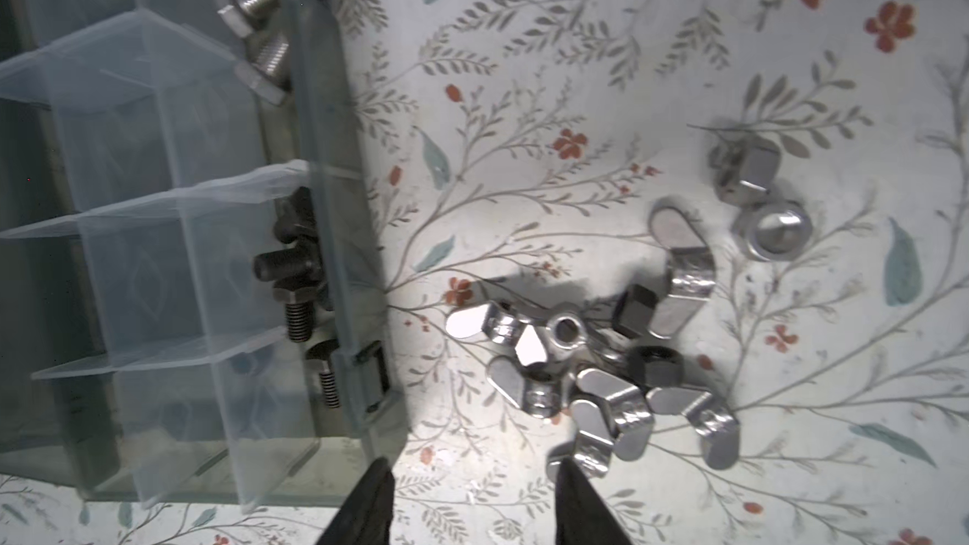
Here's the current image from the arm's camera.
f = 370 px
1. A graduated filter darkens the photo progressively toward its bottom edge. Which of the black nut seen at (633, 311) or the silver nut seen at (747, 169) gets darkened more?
the black nut
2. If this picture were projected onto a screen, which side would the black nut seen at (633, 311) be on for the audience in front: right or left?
right
